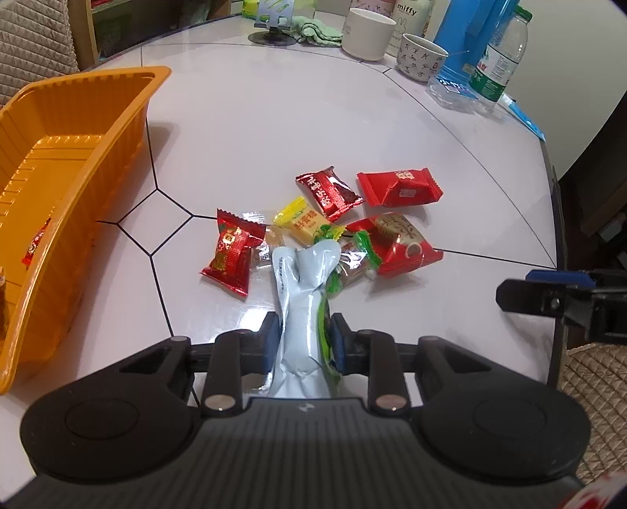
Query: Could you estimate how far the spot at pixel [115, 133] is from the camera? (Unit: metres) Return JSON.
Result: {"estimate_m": 0.151}
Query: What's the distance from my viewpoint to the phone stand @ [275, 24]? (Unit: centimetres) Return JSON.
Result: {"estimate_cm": 37.8}
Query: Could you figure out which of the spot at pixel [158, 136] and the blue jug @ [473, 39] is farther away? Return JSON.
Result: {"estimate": "blue jug @ [473, 39]"}
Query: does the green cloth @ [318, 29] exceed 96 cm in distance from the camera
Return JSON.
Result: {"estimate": false}
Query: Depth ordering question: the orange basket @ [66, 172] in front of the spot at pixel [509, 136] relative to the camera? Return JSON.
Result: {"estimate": true}
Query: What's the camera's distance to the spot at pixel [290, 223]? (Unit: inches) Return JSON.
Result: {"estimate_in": 8.1}
